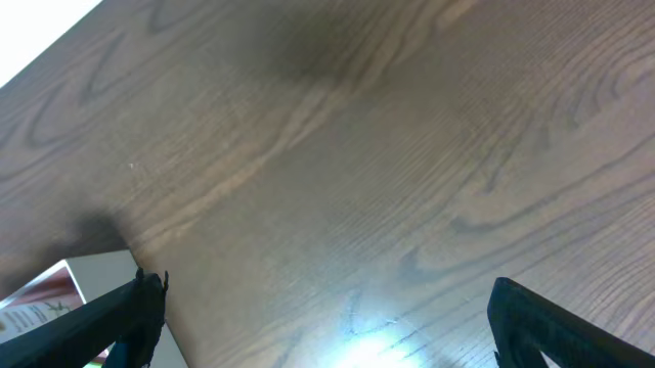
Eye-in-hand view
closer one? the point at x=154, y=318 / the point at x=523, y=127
the point at x=154, y=318
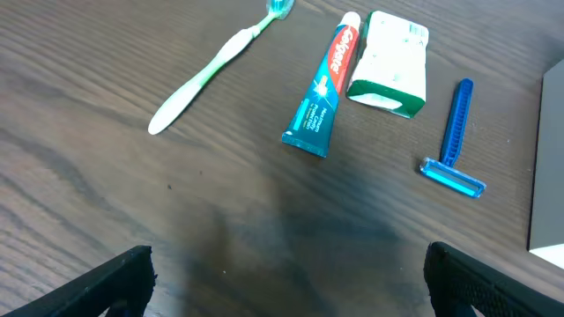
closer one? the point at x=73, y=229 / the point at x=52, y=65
the point at x=73, y=229
